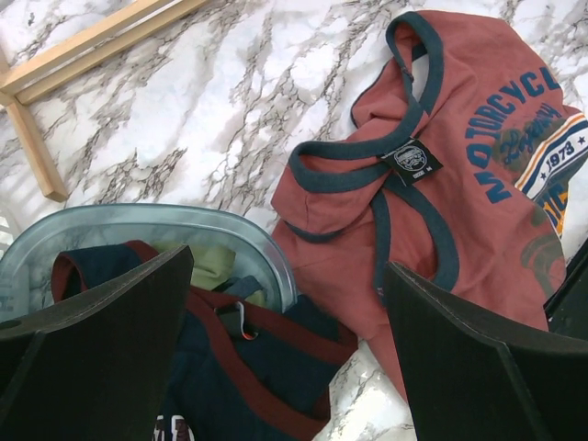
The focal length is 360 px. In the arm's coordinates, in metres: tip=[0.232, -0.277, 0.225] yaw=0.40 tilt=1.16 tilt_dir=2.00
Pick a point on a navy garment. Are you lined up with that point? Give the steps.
Navy garment: at (260, 390)
Spot straight below the gripper: (299, 297)
Offset right in the picture ≈ -0.027 m
Offset up in the picture ≈ -0.064 m
Picture right, in the arm's axes = (cos(yaw), sin(yaw)) = (cos(0.40), sin(0.40)) = (0.921, 0.389)
Picture up, in the arm's axes = (-sin(yaw), cos(yaw)) = (-0.389, 0.921)
Move = offset right · picture right + offset up · picture up = -0.027 · (0.921, 0.389) + (-0.064) · (-0.389, 0.921) = (0.000, -0.069) m
Goal = tip + move = (0.232, -0.277) + (0.000, -0.069) = (0.232, -0.346) m
Length of the move = √(0.000² + (-0.069)²) = 0.069 m
Lined up (within 0.02 m)? 0.069 ≥ 0.02, so no
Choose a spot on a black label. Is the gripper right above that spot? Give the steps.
Black label: at (411, 161)
Spot straight below the gripper: (299, 297)
Offset right in the picture ≈ 0.093 m
Offset up in the picture ≈ 0.109 m
Picture right, in the arm's axes = (cos(yaw), sin(yaw)) = (cos(0.40), sin(0.40)) = (0.921, 0.389)
Picture up, in the arm's axes = (-sin(yaw), cos(yaw)) = (-0.389, 0.921)
Move = offset right · picture right + offset up · picture up = 0.093 · (0.921, 0.389) + 0.109 · (-0.389, 0.921) = (0.043, 0.137) m
Goal = tip + move = (0.232, -0.277) + (0.043, 0.137) = (0.275, -0.140) m
Length of the move = √(0.043² + 0.137²) = 0.144 m
Lined up (within 0.02 m)? 0.144 ≥ 0.02, so no
